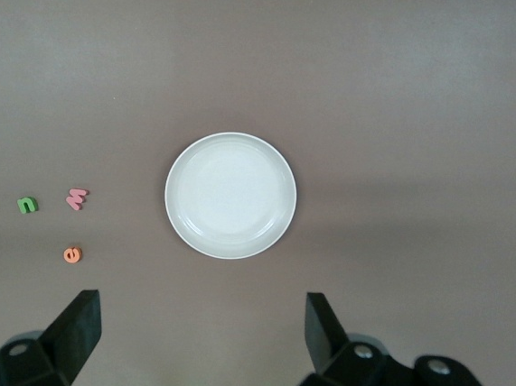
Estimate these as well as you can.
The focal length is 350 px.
Work out how far the plate is from the camera's viewpoint. Report lengths in cm. Tell me briefly. Answer: From the lens, the plate is about 54.7 cm away.
Width of the plate please. Report lengths in cm. Tell me briefly. Answer: The width across the plate works out to 19.9 cm.
